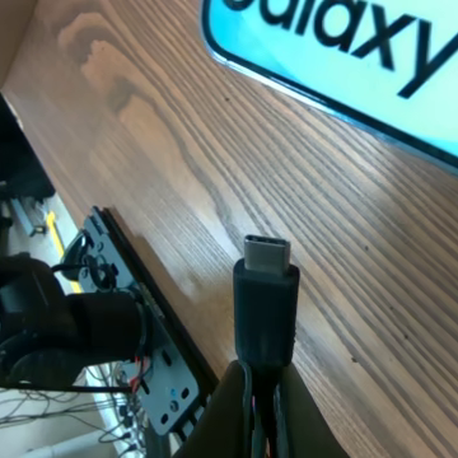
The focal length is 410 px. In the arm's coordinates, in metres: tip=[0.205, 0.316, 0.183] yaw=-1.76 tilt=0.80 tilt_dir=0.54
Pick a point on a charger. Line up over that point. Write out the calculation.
Charger: at (267, 299)
Where the gripper would land: (441, 320)
Gap right in the picture: about 0.009 m, ignoring height (the point only appears left of the landing spot because of the viewpoint)
Gap up in the picture: about 0.019 m
Picture right, in the arm's axes = (cos(yaw), sin(yaw)) = (cos(-1.76), sin(-1.76)) = (-0.188, -0.982)
Picture up, in the arm's axes = (-sin(yaw), cos(yaw)) = (0.982, -0.188)
Move = gap right * picture right + gap up * picture up = 0.009 * (-0.188, -0.982) + 0.019 * (0.982, -0.188) = (0.017, -0.012) m
Target = tip + move = (0.205, 0.316) + (0.017, -0.012) = (0.222, 0.304) m
Length of the move = sqrt(0.017^2 + (-0.012)^2) = 0.021 m
Lined up to begin with (within 0.02 m)? 0.021 >= 0.02, so no
